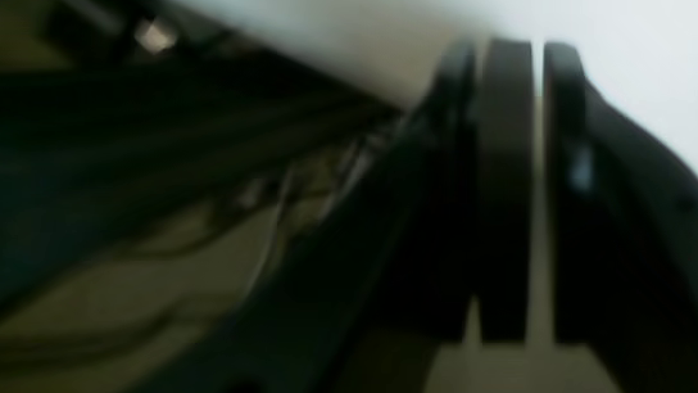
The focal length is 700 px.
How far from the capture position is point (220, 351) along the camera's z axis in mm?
68

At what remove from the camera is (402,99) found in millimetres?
174

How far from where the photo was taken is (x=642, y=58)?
0.151 m

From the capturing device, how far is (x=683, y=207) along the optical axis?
0.242 feet

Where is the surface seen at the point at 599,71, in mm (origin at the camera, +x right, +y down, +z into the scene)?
(58, -29, 155)

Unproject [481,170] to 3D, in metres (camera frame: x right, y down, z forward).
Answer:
(0.017, -0.003, 0.090)

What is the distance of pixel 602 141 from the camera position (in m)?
0.085

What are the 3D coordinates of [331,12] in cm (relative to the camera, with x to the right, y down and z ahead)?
(-0.3, -4.4, 17.2)

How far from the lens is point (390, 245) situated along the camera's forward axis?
7.8cm

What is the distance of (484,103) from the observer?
9.3 centimetres

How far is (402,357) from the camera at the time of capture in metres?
0.084

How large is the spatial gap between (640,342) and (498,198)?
0.98 inches

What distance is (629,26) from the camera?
0.493 feet
